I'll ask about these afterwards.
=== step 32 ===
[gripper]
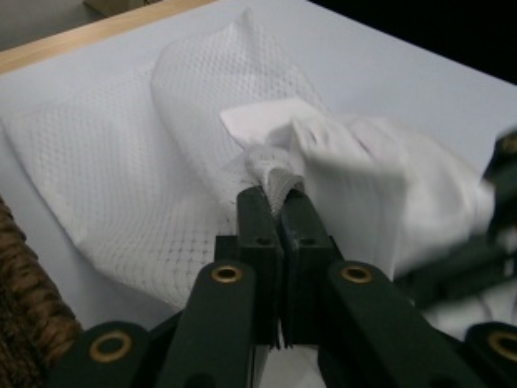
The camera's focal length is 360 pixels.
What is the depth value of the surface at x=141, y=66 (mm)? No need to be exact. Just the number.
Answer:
362
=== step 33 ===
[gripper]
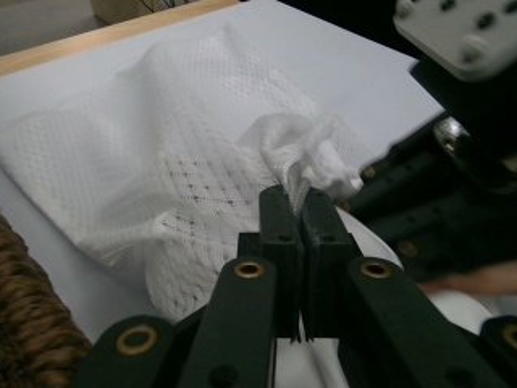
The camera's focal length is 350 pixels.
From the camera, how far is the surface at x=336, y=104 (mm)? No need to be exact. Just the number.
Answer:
349
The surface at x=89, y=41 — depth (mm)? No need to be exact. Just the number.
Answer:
425
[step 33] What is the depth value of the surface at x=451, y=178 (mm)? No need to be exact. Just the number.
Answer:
146
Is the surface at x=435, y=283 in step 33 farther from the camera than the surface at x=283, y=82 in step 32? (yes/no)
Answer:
no
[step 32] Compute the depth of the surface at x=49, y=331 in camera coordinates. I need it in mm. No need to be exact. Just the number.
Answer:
75
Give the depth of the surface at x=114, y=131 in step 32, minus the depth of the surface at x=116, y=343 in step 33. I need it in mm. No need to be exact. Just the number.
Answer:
240
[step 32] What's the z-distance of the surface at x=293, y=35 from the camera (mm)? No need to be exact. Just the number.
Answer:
429
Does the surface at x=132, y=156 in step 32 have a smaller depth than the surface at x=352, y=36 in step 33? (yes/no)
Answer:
yes
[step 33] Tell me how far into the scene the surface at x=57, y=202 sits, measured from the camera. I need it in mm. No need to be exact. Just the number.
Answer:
244
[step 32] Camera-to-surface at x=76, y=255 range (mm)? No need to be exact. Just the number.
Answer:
218
